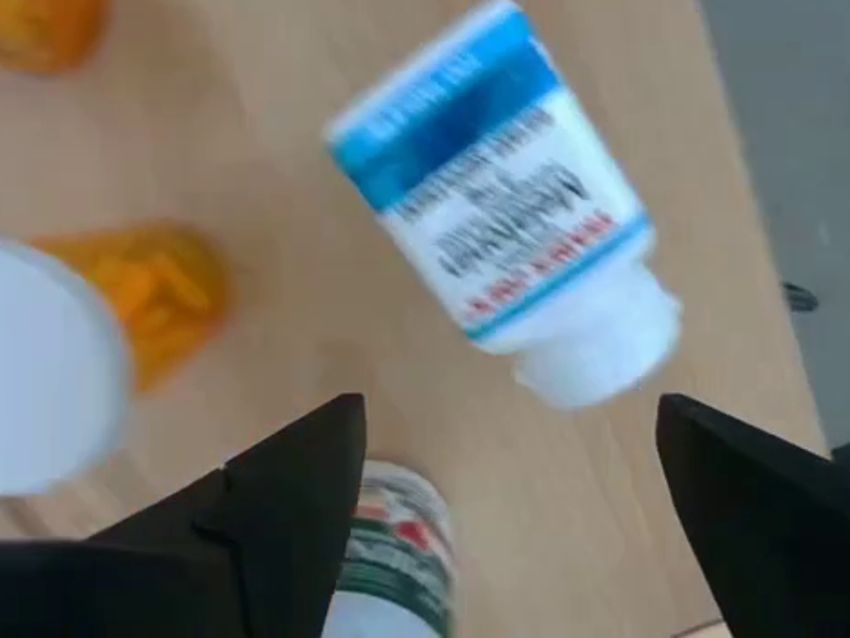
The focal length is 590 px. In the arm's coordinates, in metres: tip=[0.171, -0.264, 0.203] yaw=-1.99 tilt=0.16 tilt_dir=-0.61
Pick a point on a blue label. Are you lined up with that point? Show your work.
Blue label: pixel (504, 200)
Where the gripper would land: (500, 361)
Offset right in the image ≈ -0.001 m
Offset up in the image ≈ 0.039 m
Image right, in the arm's axes = (cos(yaw), sin(yaw)) = (cos(-1.99), sin(-1.99)) = (-0.407, -0.913)
Image up, in the arm's axes = (-sin(yaw), cos(yaw)) = (0.913, -0.407)
Move = offset right · image right + offset up · image up = -0.001 · (-0.407, -0.913) + 0.039 · (0.913, -0.407) = (0.036, -0.015) m
Goal = tip + move = (0.171, -0.264) + (0.036, -0.015) = (0.207, -0.279) m
Distance to move = √(0.036² + (-0.015)²) = 0.039 m
Lined up (within 0.02 m)? 0.039 ≥ 0.02, so no
